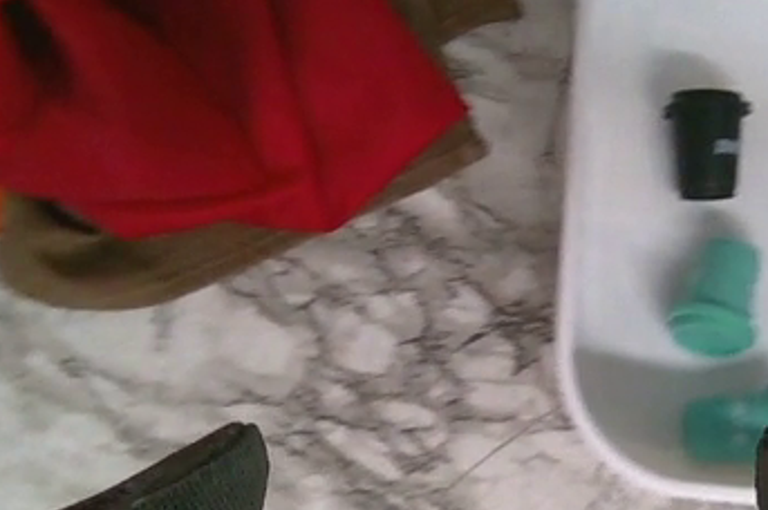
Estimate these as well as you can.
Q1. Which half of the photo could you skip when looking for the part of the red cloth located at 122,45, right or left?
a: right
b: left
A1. a

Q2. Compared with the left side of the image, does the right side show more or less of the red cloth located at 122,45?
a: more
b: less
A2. b

